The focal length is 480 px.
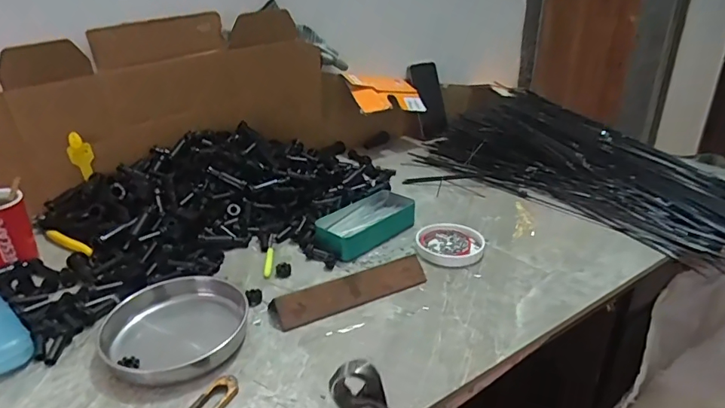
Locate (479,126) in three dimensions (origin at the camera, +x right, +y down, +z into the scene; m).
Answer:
(0.248, -0.165, 1.020)

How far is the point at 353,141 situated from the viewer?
3.580 ft

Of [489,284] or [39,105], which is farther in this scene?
[39,105]

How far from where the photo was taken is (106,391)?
0.44 meters

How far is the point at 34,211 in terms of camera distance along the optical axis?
0.77 meters

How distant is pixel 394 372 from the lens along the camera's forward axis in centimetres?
44.8

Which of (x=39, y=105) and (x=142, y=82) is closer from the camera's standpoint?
(x=39, y=105)

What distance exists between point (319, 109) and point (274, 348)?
0.64 meters

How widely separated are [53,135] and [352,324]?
1.843 feet

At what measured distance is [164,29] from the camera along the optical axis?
767 mm

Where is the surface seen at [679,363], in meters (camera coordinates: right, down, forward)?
(0.558, 0.280, 0.848)

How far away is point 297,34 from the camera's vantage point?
0.89 m

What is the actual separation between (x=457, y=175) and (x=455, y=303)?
15.93 inches

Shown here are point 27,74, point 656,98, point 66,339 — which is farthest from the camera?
point 656,98

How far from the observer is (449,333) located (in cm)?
50.4

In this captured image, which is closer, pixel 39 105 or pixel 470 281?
pixel 470 281

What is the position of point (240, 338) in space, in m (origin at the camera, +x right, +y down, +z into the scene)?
(-0.126, 0.139, 0.499)

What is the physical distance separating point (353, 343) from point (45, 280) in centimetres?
40.4

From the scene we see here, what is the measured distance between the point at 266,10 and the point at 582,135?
2.091ft

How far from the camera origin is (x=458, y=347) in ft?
1.59

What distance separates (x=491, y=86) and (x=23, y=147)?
3.310ft

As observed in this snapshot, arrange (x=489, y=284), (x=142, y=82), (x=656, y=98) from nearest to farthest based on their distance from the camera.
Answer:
(x=489, y=284), (x=142, y=82), (x=656, y=98)

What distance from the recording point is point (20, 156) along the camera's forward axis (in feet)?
2.40
